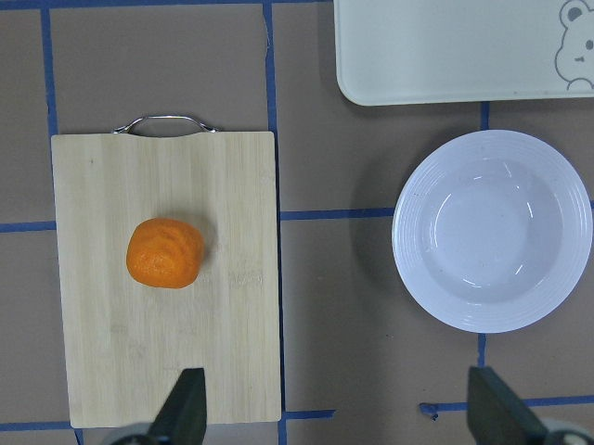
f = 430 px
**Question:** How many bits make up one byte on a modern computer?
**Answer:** Eight bits

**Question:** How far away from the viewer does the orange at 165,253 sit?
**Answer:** 42.4cm

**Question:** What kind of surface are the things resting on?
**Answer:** They are on a grey surface marked with a grid of blue lines.

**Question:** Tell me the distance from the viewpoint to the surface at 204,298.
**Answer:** 49.5cm

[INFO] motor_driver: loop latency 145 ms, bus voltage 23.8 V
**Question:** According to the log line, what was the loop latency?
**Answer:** The loop latency was 145 ms.

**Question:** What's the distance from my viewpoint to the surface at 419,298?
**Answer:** 47.9cm

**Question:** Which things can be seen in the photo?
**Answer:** Orange rounded object, cutting board, white dish, white tray, gripper fingers

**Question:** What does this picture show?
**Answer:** A top-down view shows an orange, rounded object on a pale cutting board, with a white round dish to the right and part of a white tray with a bear drawing at the top.

